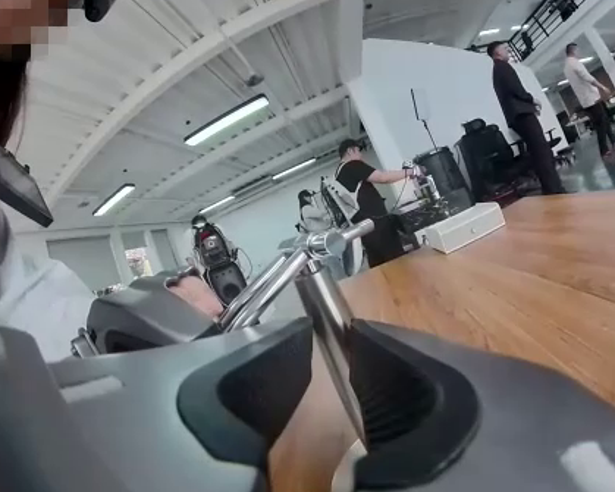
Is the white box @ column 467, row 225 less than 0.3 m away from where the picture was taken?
Nope.

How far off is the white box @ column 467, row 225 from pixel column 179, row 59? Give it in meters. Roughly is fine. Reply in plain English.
The actual distance between pixel column 179, row 59 and the white box @ column 467, row 225 is close to 2.5 m.

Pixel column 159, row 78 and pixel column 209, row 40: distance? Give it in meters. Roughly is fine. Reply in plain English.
Straight-line distance, pixel column 159, row 78 to pixel column 209, row 40: 0.6 m.

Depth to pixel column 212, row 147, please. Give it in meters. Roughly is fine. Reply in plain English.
Seen from the camera, pixel column 212, row 147 lies at a depth of 3.5 m.

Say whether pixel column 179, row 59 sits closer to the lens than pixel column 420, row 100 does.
Yep.

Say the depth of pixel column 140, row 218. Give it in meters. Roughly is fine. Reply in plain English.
The distance from the camera to pixel column 140, row 218 comes out to 4.7 m.

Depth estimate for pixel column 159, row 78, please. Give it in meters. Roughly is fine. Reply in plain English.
Relative to the camera, pixel column 159, row 78 sits at a depth of 1.5 m.

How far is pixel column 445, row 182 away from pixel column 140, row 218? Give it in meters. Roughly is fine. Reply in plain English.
A string stretched from pixel column 445, row 182 to pixel column 140, row 218 would measure 6.2 m.

